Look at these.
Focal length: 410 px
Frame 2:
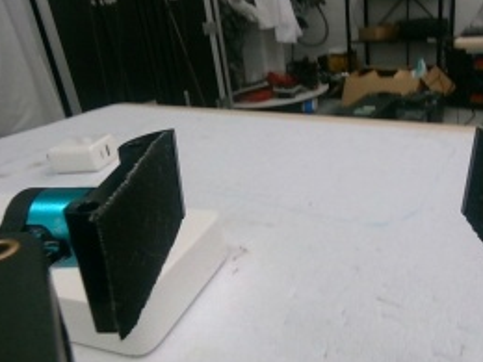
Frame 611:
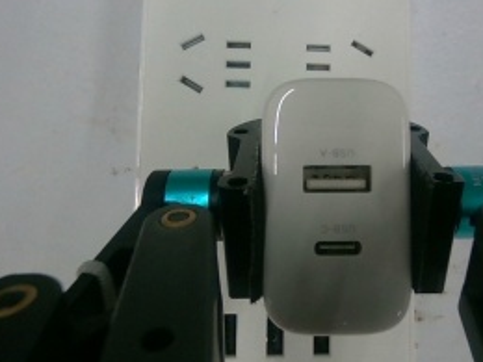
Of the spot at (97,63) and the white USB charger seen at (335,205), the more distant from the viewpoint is the spot at (97,63).
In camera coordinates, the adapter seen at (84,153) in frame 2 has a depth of 0.43 m.
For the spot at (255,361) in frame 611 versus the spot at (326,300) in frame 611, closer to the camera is the spot at (326,300) in frame 611.
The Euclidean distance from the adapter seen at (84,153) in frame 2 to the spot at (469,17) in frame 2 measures 2.89 m.
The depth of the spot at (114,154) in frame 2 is 0.47 m.
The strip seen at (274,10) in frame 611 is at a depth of 0.13 m.
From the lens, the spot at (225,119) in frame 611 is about 0.13 m away.
